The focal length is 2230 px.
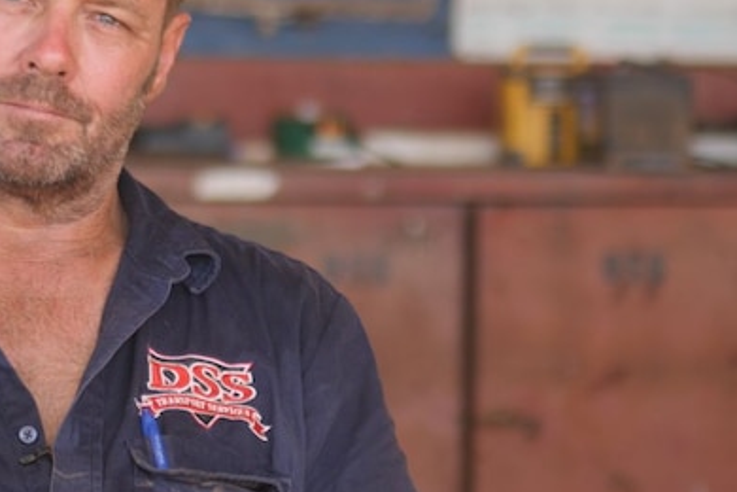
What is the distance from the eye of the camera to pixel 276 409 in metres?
2.11

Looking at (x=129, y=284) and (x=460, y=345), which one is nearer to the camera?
(x=129, y=284)

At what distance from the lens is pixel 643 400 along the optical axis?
4787mm

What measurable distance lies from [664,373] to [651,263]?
0.24 m

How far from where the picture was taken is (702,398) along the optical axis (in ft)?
15.8

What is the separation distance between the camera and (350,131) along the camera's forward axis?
5121mm

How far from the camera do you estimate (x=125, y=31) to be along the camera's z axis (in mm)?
2182

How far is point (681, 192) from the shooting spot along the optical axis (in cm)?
478

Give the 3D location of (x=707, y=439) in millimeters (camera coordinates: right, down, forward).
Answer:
(722, 414, 4815)

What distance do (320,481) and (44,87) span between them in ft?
1.50

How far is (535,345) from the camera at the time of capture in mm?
4753

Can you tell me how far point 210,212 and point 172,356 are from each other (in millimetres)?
2524

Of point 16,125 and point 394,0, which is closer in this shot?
point 16,125

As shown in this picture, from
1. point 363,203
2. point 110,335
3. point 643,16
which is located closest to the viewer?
point 110,335

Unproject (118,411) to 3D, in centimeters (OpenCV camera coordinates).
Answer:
(-23, 15, 206)

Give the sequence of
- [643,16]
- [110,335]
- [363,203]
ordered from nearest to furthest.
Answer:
1. [110,335]
2. [363,203]
3. [643,16]

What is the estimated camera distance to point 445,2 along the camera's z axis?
18.0 feet

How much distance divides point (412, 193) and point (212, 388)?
8.54 feet

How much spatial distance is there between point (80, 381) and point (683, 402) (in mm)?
2886

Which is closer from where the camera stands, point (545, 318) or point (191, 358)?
point (191, 358)

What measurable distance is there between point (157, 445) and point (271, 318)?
20cm

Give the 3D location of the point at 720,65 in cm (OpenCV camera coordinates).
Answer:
(86, -44, 557)

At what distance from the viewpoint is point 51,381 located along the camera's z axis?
2.09 m
